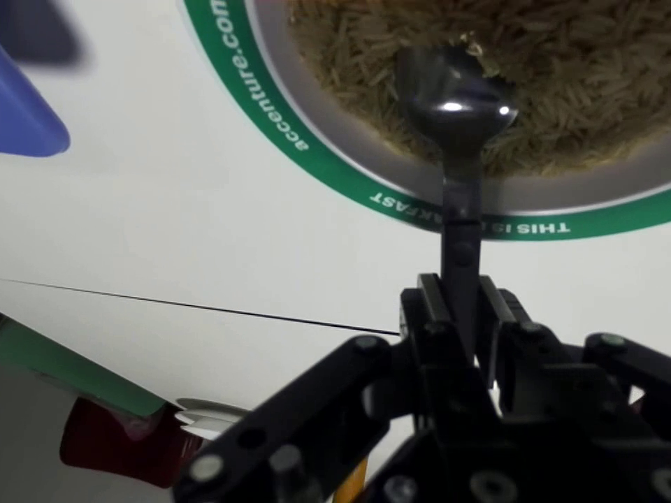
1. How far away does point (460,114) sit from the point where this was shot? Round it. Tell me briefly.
Maybe 13 cm.
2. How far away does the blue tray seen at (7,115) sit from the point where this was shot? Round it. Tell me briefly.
Maybe 18 cm.
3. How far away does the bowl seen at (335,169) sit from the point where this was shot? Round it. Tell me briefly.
Maybe 16 cm.
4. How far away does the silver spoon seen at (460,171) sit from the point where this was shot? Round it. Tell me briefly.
Maybe 15 cm.
